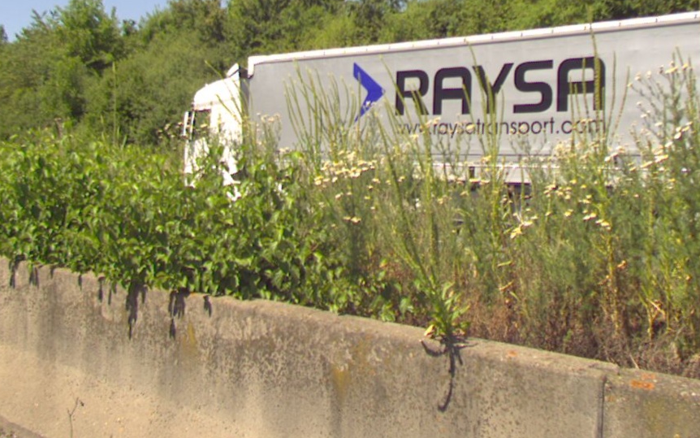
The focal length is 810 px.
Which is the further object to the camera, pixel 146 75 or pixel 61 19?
pixel 61 19

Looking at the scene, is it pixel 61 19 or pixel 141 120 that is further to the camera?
pixel 61 19

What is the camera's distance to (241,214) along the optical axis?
4.30 meters

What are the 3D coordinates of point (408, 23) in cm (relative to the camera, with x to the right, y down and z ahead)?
(239, -779, 3264)

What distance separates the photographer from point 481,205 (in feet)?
13.2

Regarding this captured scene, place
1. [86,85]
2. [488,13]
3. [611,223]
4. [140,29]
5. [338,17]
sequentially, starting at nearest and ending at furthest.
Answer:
[611,223] < [488,13] < [338,17] < [86,85] < [140,29]

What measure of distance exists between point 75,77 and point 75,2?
8.02 m

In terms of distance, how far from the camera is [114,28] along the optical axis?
182 feet

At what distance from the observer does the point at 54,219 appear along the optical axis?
14.6 feet

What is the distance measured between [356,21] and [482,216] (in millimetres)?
31561

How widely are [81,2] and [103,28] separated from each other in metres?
2.55

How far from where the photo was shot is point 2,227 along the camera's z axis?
4.80m

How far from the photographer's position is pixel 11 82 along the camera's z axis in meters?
53.0

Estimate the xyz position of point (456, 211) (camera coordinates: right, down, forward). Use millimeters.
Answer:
(474, -37, 3655)

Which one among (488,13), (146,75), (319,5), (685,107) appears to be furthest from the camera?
(146,75)

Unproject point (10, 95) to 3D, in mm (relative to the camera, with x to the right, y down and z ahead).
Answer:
(-22875, -8037, 53412)

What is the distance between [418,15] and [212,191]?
30.2 meters

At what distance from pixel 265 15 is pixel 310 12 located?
247cm

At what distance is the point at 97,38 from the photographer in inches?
2062

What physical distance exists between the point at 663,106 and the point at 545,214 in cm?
99

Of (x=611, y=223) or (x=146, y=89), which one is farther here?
(x=146, y=89)

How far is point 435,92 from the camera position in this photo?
1691 centimetres

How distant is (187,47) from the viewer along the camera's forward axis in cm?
4473
